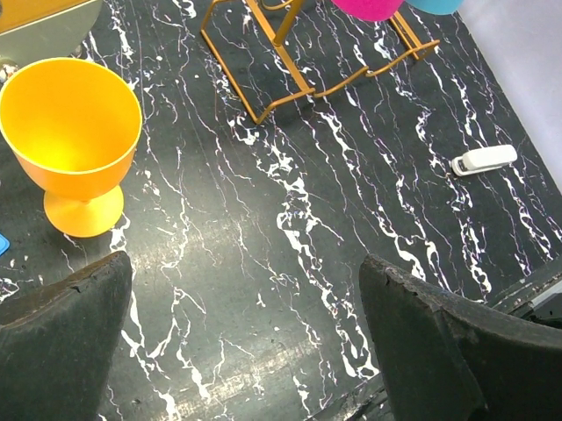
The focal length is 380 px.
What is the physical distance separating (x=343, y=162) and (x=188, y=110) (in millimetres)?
215

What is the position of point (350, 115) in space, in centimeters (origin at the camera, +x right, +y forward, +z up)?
(9.8, 55.2, 13.6)

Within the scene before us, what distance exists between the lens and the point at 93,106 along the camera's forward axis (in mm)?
270

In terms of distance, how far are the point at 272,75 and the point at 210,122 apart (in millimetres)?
122

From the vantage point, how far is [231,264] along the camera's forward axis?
1.354ft

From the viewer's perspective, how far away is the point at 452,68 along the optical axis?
0.68 m

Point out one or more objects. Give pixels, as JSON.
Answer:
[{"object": "upright orange glass", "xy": [71, 132]}]

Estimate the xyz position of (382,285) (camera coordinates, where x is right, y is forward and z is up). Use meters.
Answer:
(0.033, 0.126, -0.024)

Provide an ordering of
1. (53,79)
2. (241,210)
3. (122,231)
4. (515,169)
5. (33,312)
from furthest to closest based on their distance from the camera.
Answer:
(515,169) > (241,210) > (122,231) > (53,79) > (33,312)

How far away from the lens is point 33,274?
0.33m

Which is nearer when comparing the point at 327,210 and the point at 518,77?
the point at 327,210

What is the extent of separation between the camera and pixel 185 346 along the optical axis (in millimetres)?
367

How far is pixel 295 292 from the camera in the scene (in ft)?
1.42

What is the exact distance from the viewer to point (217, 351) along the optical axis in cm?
37.9

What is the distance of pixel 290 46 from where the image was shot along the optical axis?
1.787 feet

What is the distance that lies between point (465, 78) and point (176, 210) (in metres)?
0.57

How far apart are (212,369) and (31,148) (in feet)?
0.85

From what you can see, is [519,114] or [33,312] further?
[519,114]
